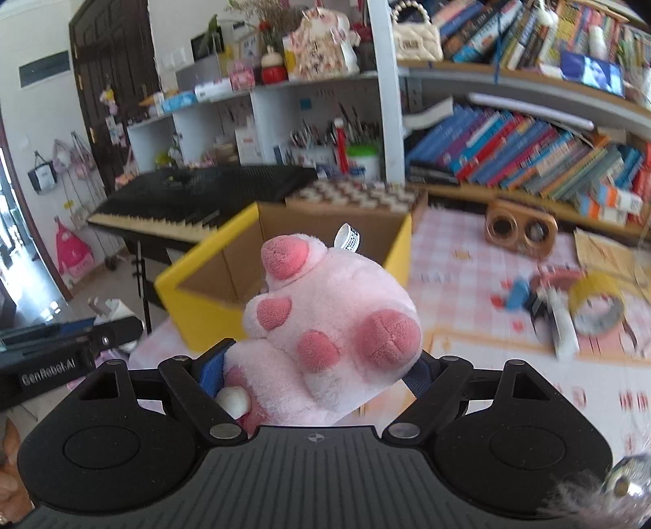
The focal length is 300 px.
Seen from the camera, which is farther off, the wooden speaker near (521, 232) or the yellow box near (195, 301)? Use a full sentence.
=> Of the wooden speaker near (521, 232) and the yellow box near (195, 301), the camera is farther from the wooden speaker.
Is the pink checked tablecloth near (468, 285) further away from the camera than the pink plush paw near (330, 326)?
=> yep
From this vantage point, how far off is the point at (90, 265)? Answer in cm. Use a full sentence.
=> The point at (90, 265) lies at roughly 194.8 centimetres from the camera.
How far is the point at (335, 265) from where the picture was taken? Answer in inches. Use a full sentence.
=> Looking through the camera, the point at (335, 265) is about 4.4 inches away.
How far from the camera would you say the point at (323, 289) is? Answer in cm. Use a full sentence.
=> Seen from the camera, the point at (323, 289) lies at a depth of 10.7 centimetres.
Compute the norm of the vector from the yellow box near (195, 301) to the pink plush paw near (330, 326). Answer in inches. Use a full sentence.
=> Measured in 3D, the distance from the yellow box near (195, 301) to the pink plush paw near (330, 326) is 8.5 inches.
